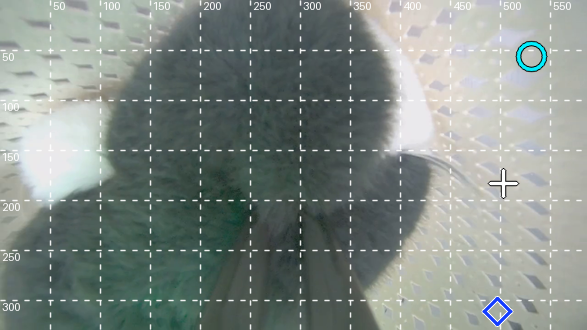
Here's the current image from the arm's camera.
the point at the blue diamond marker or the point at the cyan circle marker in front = the point at the cyan circle marker
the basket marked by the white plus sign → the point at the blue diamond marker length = 7 cm
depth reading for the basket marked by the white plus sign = 9 cm
